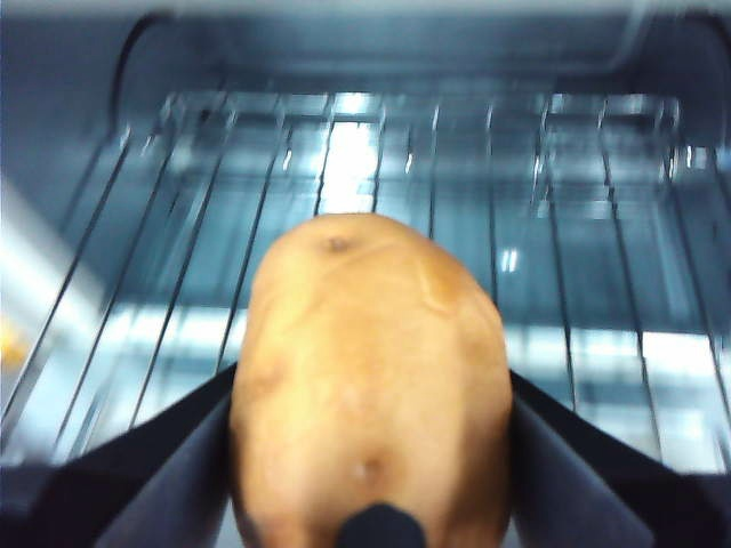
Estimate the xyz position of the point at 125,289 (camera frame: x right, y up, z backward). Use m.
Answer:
(-0.115, -0.008, -0.238)

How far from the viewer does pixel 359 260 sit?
0.097m

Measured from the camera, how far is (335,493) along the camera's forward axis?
3.09 inches

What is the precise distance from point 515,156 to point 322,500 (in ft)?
0.850

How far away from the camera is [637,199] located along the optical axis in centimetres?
27.3

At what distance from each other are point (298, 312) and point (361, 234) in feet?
0.071

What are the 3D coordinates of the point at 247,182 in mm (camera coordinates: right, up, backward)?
(-73, 52, -297)

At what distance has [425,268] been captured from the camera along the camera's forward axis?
0.099m

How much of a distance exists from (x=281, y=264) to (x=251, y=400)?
2.7 centimetres

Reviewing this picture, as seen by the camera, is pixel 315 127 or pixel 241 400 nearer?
pixel 241 400

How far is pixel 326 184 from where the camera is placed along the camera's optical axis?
30.0 centimetres

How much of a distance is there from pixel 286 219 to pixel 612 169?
18.1cm

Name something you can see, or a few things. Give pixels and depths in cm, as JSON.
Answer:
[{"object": "oven rack", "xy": [343, 170], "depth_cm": 30.3}, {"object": "potato", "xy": [372, 381], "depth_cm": 8.5}]

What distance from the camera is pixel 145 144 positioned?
0.268m

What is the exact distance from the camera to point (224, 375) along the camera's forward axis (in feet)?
0.390

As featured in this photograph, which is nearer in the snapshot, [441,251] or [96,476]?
[96,476]

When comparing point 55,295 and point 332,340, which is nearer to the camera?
point 332,340

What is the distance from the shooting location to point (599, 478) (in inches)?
3.17
